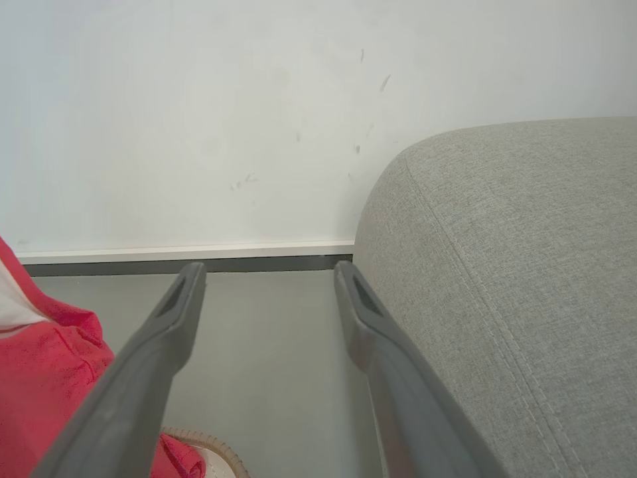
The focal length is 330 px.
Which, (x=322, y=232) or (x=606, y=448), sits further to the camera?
(x=322, y=232)

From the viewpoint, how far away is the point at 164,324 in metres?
0.078

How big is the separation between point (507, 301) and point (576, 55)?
425 millimetres

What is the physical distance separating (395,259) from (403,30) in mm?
303

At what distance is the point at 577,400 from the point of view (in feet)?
0.464

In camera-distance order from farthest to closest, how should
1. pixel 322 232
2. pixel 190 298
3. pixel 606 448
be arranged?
1. pixel 322 232
2. pixel 606 448
3. pixel 190 298

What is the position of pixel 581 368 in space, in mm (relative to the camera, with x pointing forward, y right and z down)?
(149, 118, 58)

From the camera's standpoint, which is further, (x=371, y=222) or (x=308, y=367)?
(x=308, y=367)

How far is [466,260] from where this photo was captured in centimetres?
22.0

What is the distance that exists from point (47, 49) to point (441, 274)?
0.558 m

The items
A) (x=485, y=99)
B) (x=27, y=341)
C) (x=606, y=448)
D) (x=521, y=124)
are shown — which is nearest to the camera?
(x=606, y=448)

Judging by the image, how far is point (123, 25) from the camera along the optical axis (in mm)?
396

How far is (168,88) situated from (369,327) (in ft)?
1.592

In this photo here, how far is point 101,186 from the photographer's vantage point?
0.528 meters

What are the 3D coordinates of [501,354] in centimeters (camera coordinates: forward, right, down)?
(17.2, 9.5, 6.0)

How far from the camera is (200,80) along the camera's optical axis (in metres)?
0.440

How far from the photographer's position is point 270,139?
491 millimetres

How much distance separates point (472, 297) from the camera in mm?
203

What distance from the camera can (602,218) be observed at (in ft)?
0.674

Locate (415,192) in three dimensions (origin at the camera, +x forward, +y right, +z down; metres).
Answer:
(0.300, 0.085, -0.040)

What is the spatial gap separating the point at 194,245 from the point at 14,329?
0.452m

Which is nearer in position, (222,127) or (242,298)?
(222,127)

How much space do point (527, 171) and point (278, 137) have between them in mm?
332
